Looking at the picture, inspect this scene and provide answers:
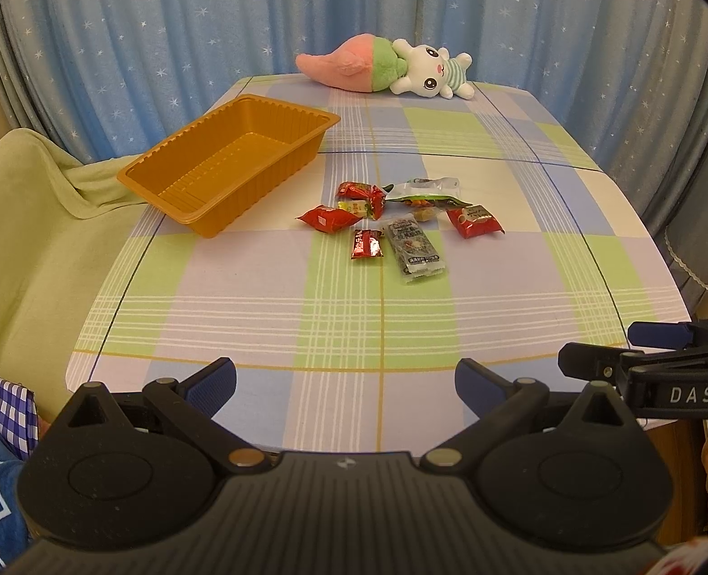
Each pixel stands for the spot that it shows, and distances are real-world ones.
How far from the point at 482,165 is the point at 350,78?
0.34 metres

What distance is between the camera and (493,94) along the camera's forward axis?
68.1 cm

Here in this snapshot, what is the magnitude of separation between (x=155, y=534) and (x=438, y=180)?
1.460 feet

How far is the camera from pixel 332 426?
261 millimetres

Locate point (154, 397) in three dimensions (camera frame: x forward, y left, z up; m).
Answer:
(0.078, 0.055, -0.031)

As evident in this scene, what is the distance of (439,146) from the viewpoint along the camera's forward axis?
0.51 meters

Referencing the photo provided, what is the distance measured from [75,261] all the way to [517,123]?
129.0 cm

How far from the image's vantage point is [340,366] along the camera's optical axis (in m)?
0.29

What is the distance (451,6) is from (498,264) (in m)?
0.79

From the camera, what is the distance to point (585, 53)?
0.66 m

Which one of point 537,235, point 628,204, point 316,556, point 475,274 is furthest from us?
point 628,204

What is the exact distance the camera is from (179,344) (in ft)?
0.99

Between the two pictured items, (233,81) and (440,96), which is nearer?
(440,96)

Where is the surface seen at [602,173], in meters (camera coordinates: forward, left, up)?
(0.495, -0.486, 0.218)

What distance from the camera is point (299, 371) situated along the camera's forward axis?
0.952 ft

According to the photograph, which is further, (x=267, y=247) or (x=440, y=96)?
(x=440, y=96)

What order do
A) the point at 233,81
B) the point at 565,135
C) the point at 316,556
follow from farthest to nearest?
the point at 233,81
the point at 565,135
the point at 316,556

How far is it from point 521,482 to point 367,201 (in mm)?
383

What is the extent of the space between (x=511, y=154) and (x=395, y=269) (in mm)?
347

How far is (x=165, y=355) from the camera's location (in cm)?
29.4

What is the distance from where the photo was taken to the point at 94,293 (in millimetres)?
741

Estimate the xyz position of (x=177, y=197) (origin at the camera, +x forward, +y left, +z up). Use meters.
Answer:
(0.436, 0.260, 0.132)

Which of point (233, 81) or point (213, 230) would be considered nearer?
point (213, 230)
